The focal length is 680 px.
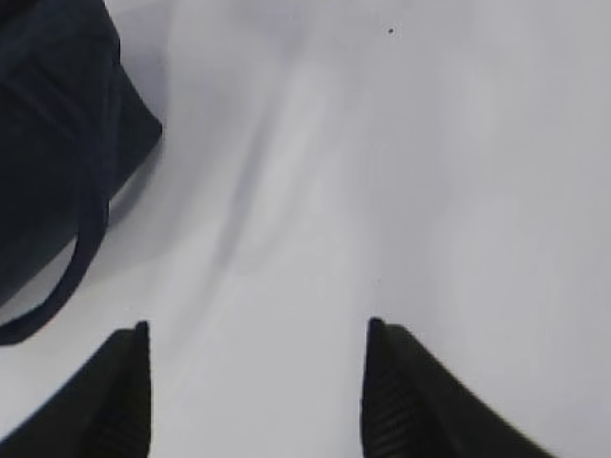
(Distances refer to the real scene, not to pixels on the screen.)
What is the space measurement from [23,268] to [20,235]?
0.036 meters

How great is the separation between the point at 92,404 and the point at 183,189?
0.415 meters

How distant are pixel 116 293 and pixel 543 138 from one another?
329 mm

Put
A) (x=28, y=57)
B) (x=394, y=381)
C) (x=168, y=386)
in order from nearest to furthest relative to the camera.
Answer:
(x=394, y=381) → (x=28, y=57) → (x=168, y=386)

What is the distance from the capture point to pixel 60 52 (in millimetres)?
340

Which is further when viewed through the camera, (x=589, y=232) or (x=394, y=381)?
(x=589, y=232)

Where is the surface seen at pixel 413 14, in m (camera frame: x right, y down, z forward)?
(0.084, -0.168, 0.547)

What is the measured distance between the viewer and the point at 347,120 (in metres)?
0.517

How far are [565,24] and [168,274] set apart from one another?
35.9 cm

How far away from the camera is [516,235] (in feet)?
1.628

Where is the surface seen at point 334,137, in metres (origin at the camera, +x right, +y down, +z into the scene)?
(0.022, -0.068, 0.513)

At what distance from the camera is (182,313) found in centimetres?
46.9

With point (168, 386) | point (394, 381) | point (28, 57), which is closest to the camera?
point (394, 381)

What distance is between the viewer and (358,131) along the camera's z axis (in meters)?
0.515

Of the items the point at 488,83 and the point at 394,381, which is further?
the point at 488,83

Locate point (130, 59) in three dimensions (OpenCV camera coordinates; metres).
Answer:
(-0.135, -0.131, 0.524)

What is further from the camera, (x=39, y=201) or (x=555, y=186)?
(x=555, y=186)

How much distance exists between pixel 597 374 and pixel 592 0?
0.290 m

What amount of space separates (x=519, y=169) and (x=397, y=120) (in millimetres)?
94

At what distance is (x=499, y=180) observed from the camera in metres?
0.508

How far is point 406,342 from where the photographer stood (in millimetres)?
110

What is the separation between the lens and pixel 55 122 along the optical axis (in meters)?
0.344

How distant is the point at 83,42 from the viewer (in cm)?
34.6
